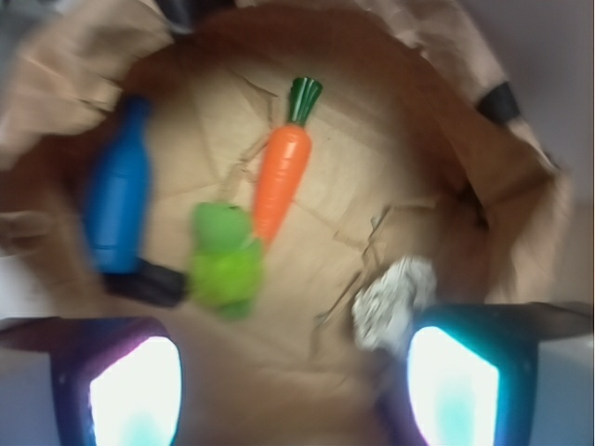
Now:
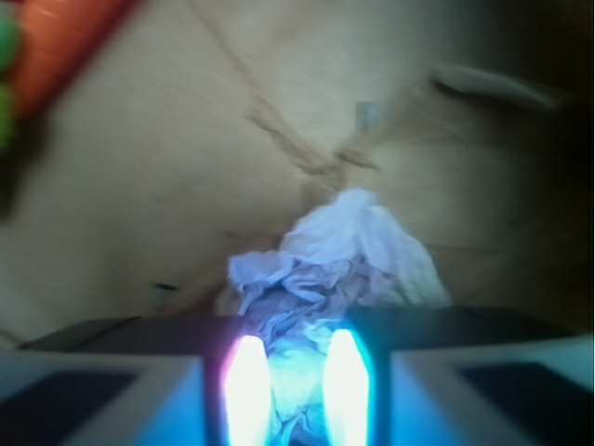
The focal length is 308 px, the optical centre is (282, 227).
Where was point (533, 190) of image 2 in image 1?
[443, 224]
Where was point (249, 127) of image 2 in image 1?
[334, 241]
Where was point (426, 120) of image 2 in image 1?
[394, 216]
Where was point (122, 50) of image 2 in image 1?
[280, 230]
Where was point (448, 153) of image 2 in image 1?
[407, 224]
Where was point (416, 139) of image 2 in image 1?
[394, 224]
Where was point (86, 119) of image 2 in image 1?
[274, 260]
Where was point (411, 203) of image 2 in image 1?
[401, 246]
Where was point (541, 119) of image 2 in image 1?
[435, 199]
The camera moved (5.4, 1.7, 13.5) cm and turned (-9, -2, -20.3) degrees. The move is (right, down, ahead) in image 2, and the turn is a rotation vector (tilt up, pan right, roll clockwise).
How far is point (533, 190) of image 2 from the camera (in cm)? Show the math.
Match in image 1: (443, 224)
Lens distortion: too large to triangulate
Estimated depth ≈ 8.2 cm
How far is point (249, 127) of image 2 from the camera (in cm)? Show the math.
Match in image 1: (334, 241)
Lens distortion: small
Corrected for the turn = (334, 241) rotated by (9, 2, 20.3) degrees = (345, 213)
Parallax in x = 345 - 249 = 96 px
Pixels from centre = 345 - 282 = 63 px
Depth = (focal length * move right - pixels from centre * move ahead) / parallax = (308 * 5.4 - 63 * 13.5) / 96 = (1663.2 - 850.5) / 96 = 812.7 / 96 = 8.5 cm
